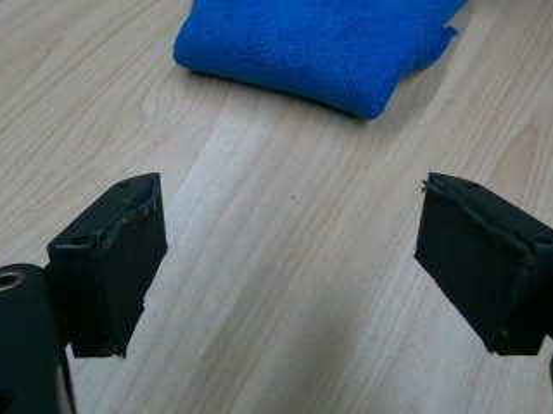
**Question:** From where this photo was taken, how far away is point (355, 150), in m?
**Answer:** 0.17 metres

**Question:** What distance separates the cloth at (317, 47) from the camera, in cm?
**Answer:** 16 centimetres

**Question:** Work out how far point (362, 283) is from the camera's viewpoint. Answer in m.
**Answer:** 0.14 metres

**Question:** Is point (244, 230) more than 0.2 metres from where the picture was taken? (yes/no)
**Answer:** no

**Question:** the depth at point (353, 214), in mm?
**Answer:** 151 millimetres

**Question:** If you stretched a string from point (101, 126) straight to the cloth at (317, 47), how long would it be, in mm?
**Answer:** 104 millimetres

